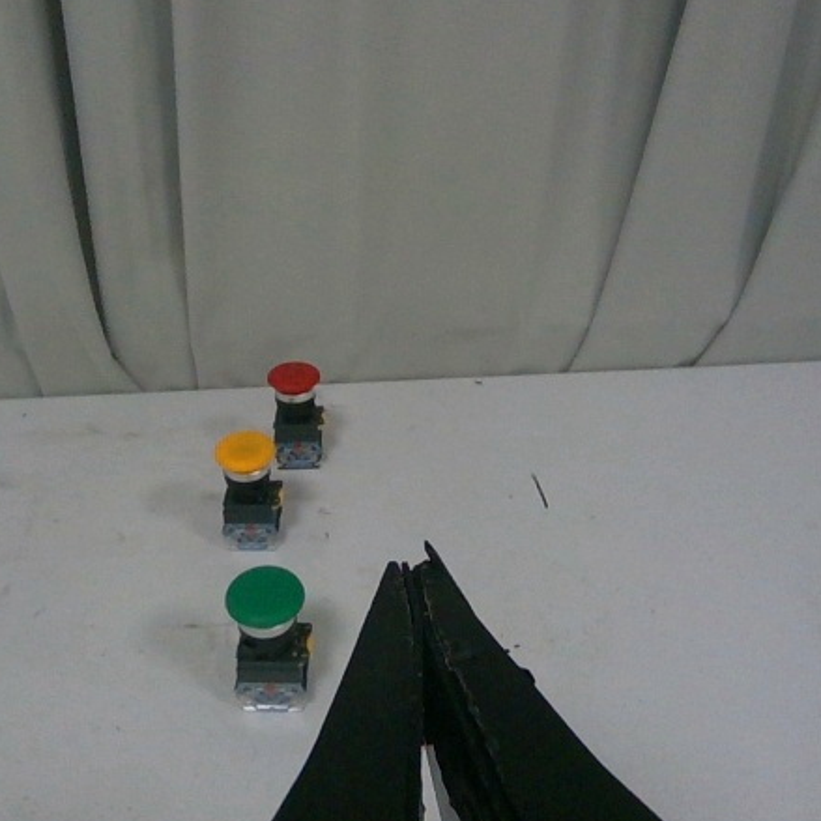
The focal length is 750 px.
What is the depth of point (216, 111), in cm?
50.7
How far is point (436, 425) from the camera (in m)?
0.608
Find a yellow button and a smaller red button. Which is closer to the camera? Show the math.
Yellow button: pixel (242, 451), depth ≈ 45.8 cm
Smaller red button: pixel (292, 376), depth ≈ 53.3 cm
Compare the depths: 45.8 < 53.3
Closer to the camera: yellow button
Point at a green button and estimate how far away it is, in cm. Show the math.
Pixel: (264, 597)
Edge pixels: (227, 596), (303, 596)
Size in pixels = 303 - 227 = 76 px
Real size ≈ 3.7 cm
Distance from the camera = focal length * real size / size in pixels = 750 * 3.7 / 76 = 36.5 cm
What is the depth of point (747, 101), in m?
0.515
